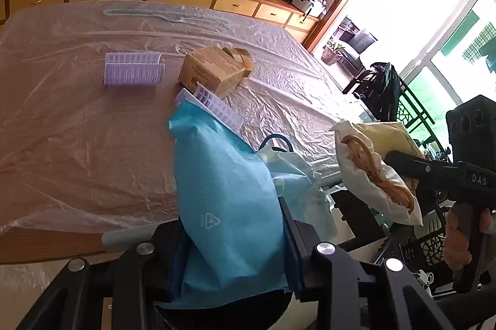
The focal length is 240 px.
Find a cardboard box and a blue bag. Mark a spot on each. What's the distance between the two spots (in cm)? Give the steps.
Cardboard box: at (208, 66), depth ≈ 26.2 cm
Blue bag: at (231, 216), depth ≈ 8.5 cm
Gap in the image plane ≈ 12.7 cm
Depth gap = 26.2 - 8.5 = 17.7 cm
Straight-line distance = √(gap in the image plane² + depth gap²) = √(12.7² + 17.7²) = 21.8 cm
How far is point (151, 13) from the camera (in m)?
0.382
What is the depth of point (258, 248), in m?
0.083
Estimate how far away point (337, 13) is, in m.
2.209
